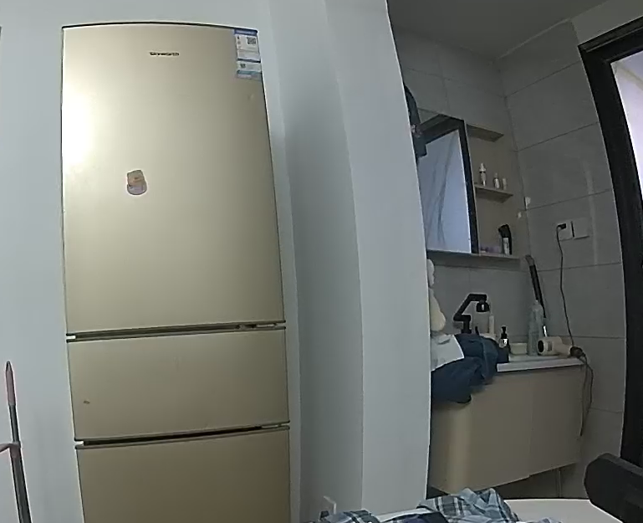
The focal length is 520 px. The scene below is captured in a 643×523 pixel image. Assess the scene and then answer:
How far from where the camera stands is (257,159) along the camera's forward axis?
1.286 m

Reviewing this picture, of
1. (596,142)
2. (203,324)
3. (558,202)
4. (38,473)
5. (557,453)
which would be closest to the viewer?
(203,324)

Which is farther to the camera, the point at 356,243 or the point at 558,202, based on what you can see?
the point at 558,202

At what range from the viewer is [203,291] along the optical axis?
1177 mm

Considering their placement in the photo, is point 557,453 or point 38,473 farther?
point 557,453

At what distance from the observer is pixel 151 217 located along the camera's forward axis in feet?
3.780

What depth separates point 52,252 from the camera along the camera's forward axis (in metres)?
1.492

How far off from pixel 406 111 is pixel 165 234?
2.924 feet

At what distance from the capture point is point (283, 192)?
1.892 m

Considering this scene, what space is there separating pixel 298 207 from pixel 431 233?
0.679 metres

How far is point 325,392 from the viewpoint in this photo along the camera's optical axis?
1.619m

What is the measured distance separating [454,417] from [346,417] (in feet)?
1.170

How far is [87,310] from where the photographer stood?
41.75 inches

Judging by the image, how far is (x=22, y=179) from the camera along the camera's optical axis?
148.2cm

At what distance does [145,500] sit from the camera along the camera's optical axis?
104.7 cm

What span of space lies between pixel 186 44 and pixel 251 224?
522 mm

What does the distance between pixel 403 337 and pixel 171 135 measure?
2.767ft

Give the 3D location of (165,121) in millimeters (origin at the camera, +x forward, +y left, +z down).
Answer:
(1200, 364, -355)

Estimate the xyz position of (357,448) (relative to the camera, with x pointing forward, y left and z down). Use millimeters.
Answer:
(1418, -118, 530)

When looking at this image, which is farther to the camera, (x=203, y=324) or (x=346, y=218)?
(x=346, y=218)

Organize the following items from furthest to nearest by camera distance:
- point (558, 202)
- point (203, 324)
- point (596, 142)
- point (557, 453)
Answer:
point (558, 202) → point (596, 142) → point (557, 453) → point (203, 324)

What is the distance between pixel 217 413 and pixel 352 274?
0.574 m

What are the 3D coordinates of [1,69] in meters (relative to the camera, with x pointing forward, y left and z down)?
(1.500, 1.070, -0.757)
